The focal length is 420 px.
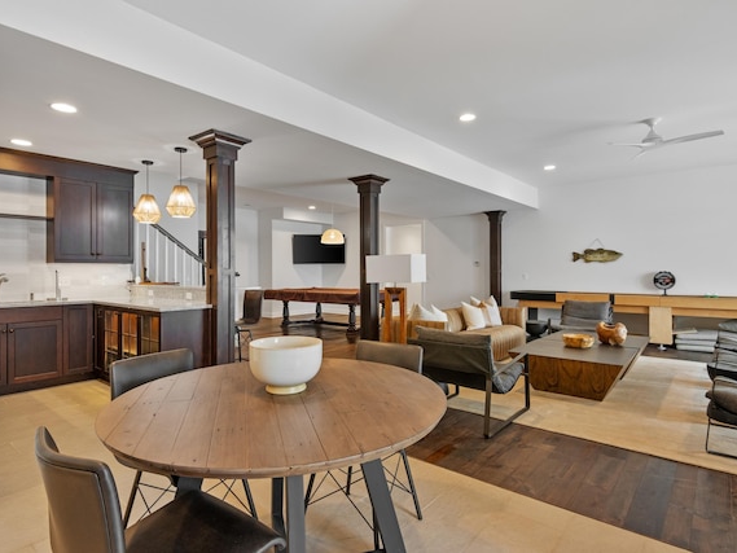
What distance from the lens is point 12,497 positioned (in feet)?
7.37

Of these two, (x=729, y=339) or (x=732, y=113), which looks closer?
(x=732, y=113)

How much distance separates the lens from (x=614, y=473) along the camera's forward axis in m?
2.53

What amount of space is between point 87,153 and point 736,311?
8.45m

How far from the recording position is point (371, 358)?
2.39m

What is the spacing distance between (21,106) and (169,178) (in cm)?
247

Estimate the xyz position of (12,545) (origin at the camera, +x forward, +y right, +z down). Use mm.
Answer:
(1858, -1574, 1190)

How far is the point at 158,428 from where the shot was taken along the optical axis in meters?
1.24

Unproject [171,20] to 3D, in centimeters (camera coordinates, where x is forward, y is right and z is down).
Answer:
(254, -119, -154)

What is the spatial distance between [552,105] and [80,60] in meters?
3.66

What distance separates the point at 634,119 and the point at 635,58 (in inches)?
56.0

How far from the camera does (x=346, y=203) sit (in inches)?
321

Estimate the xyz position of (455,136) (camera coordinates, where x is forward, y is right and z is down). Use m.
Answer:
(4.79, 0.98, -1.58)

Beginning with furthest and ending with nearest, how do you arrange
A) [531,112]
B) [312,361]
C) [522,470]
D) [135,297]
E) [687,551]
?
1. [135,297]
2. [531,112]
3. [522,470]
4. [687,551]
5. [312,361]

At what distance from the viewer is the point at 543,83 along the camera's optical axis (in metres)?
3.43

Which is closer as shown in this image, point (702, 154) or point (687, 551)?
point (687, 551)

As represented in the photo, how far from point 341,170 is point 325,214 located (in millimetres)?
6225

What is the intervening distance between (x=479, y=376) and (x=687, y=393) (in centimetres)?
249

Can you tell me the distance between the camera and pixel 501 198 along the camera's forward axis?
682cm

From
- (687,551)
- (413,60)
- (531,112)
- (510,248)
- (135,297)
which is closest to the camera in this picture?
(687,551)

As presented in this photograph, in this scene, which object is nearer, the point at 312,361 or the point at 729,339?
the point at 312,361

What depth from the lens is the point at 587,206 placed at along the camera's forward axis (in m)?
7.46

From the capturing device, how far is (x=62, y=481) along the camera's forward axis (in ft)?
3.14
